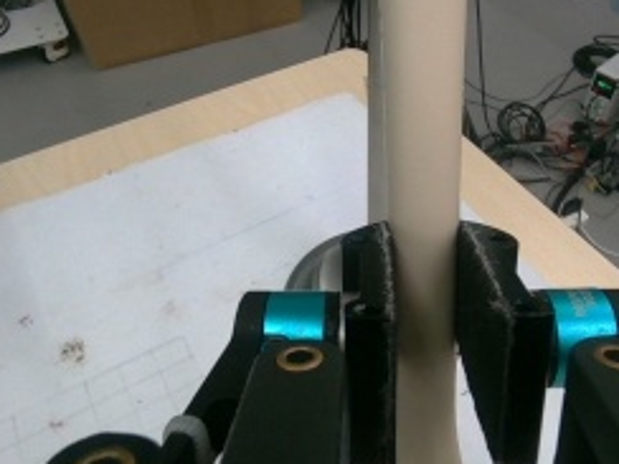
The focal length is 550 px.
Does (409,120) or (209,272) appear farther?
(209,272)

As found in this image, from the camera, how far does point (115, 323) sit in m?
0.428

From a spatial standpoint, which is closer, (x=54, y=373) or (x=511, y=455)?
(x=511, y=455)

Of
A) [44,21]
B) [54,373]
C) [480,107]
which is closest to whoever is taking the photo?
[54,373]

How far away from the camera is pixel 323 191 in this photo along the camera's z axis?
1.670ft

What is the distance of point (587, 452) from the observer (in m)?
0.063

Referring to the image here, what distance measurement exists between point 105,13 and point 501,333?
6.362ft

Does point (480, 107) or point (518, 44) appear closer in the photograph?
point (480, 107)

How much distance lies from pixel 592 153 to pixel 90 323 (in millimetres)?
1415

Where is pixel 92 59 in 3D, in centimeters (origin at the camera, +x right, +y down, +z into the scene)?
(-68.4, -54.9, 185.4)

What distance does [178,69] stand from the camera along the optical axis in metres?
1.864

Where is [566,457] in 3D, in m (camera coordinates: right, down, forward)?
(0.034, 0.029, 0.068)

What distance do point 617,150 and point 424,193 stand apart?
1588 millimetres

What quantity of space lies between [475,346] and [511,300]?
0.049ft

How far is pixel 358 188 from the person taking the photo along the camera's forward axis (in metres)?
0.508

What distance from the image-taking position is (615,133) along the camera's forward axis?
148.3 cm

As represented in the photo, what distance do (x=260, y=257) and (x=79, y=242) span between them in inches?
6.11

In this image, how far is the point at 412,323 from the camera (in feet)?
0.343

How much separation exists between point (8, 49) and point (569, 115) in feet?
5.686

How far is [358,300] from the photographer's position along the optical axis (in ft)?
0.261

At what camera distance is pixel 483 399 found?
0.083m

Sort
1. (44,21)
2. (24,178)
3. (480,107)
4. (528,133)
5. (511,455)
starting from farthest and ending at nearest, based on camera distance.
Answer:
(44,21) > (480,107) > (528,133) > (24,178) > (511,455)

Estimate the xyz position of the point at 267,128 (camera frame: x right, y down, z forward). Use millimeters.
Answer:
(-41, -106, 576)
